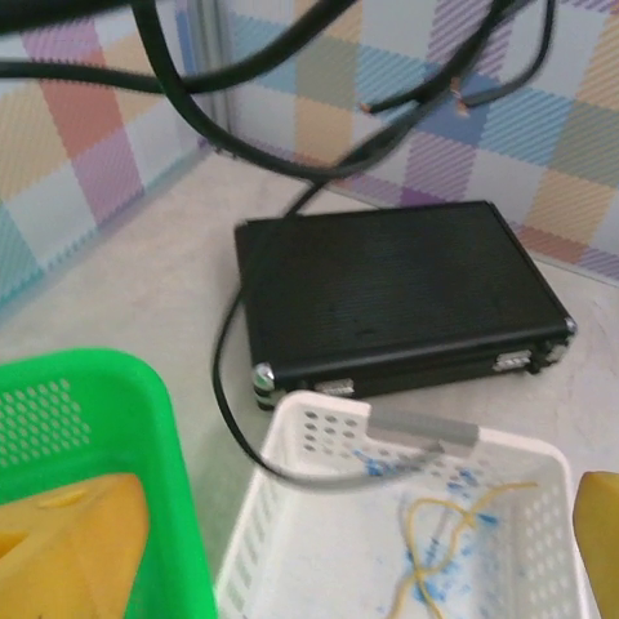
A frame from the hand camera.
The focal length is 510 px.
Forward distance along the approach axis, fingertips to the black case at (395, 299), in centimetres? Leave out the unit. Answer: 36
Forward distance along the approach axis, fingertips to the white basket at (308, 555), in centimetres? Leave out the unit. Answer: 19
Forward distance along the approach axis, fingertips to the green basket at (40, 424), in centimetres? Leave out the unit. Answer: 23
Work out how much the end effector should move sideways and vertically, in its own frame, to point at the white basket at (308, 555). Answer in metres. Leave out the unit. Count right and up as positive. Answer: (-0.03, -0.25)
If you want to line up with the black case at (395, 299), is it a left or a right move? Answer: right
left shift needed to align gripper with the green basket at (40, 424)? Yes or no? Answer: Yes.
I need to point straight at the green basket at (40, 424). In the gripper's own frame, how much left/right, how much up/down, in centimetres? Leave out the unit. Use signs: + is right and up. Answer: (-24, -17)
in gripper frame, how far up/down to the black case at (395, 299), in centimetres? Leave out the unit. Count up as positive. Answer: -12
